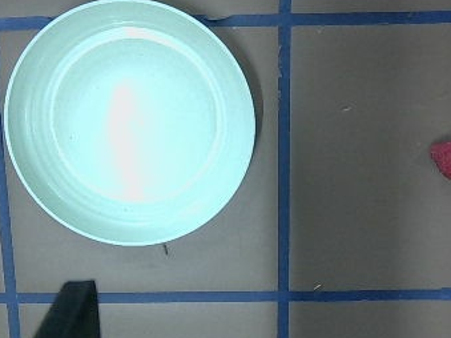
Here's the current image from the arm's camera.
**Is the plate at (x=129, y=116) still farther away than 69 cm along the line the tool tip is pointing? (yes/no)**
No

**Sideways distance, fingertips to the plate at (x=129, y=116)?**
Left 10.9 cm

